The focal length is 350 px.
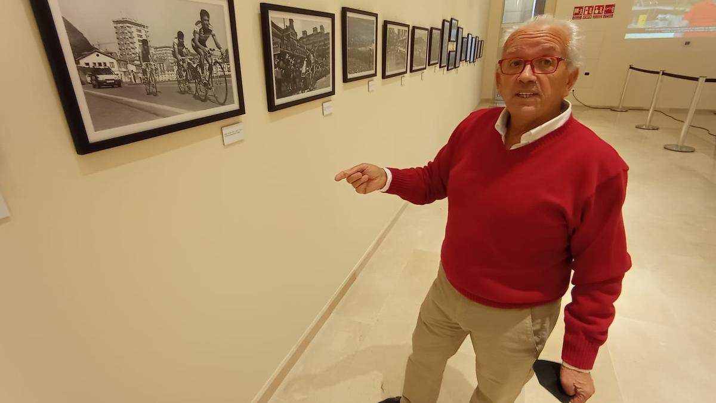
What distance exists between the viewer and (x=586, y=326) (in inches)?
39.5

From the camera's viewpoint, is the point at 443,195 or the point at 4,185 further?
the point at 443,195

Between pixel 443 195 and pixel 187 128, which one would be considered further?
pixel 443 195

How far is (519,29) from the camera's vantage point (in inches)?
41.2

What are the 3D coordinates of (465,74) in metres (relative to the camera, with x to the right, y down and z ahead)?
(2.10, -2.47, 6.86)

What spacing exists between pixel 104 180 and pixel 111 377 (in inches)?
22.6

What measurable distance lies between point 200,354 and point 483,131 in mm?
1316

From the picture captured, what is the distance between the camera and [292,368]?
6.50ft

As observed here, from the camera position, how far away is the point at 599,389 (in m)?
1.84

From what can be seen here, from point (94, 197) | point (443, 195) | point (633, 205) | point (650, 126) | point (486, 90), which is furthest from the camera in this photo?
point (486, 90)

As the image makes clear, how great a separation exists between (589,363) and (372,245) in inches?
81.1

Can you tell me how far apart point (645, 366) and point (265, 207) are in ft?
7.40

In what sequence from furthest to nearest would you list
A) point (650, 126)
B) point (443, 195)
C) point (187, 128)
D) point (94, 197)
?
point (650, 126)
point (443, 195)
point (187, 128)
point (94, 197)

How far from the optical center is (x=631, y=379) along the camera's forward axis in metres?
1.90

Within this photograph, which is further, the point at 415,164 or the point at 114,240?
the point at 415,164

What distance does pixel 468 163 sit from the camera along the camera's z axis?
3.82ft

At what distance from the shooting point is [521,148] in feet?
3.42

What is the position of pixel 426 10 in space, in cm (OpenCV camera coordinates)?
(68, -188, 346)

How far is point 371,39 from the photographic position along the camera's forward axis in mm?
2289

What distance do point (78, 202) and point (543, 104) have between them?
4.12 feet

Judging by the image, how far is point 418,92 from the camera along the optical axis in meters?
3.72

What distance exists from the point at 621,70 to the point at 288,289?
10669 millimetres

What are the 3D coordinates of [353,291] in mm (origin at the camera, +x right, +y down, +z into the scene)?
(-33, 664, 2607)
